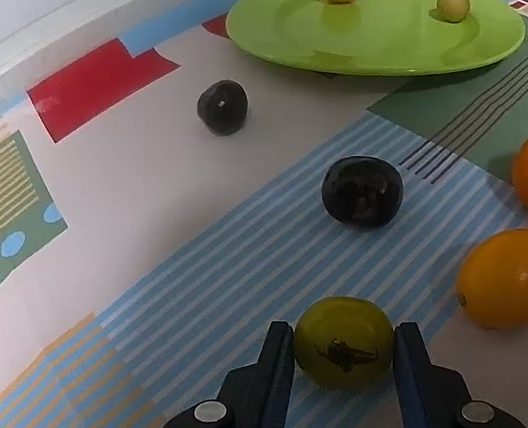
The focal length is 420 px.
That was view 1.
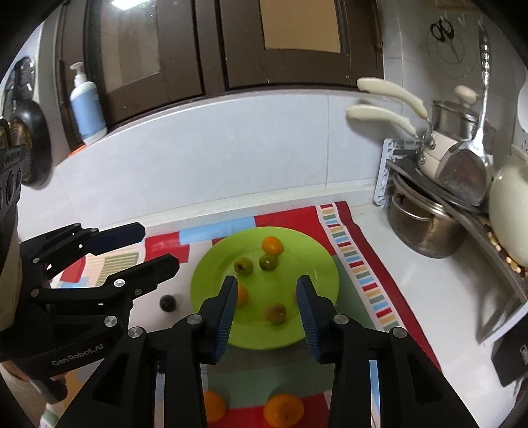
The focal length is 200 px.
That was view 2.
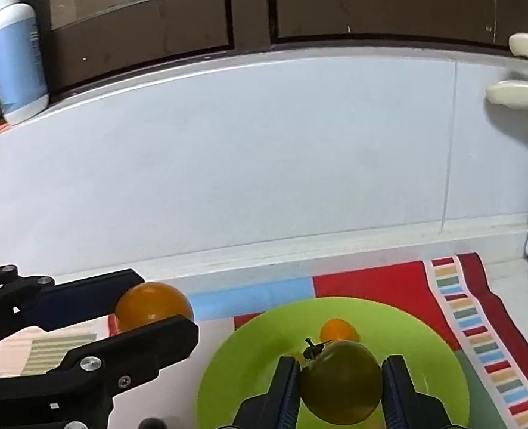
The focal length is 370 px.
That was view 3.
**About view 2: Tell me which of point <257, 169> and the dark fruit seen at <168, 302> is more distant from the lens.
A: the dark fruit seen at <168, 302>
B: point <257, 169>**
B

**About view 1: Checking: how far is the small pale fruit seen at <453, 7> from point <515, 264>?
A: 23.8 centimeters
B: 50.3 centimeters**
A

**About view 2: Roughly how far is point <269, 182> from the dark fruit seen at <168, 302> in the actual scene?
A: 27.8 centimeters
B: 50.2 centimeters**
A

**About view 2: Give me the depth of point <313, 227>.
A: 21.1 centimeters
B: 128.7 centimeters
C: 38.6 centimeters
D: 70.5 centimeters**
C

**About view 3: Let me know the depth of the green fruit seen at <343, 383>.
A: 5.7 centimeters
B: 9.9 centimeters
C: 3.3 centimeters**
B

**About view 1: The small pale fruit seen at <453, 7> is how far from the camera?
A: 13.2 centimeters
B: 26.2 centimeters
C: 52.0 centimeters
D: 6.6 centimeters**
B

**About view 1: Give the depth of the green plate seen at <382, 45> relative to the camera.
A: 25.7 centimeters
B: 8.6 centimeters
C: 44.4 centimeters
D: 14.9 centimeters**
A

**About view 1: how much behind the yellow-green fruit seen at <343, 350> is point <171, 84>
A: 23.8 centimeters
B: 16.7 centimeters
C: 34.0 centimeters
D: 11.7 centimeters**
B

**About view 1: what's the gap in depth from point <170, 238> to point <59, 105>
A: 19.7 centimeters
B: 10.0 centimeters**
B

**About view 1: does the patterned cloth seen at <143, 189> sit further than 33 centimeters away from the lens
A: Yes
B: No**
B

